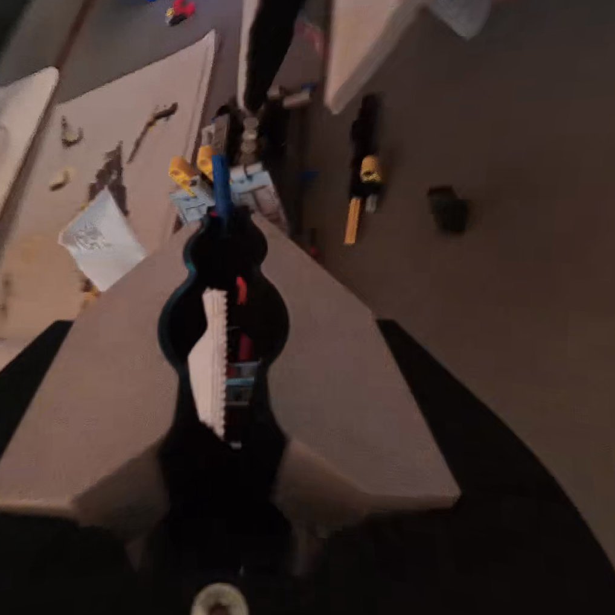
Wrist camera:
camera range to the small blue lego pin at (220, 184)	14 cm
camera range to the spot at pixel (17, 286)	34 cm
camera range to the spot at pixel (148, 564)	20 cm
camera range to the spot at pixel (35, 434)	7 cm
camera range to the spot at pixel (79, 416)	7 cm
camera range to the spot at pixel (229, 146)	24 cm
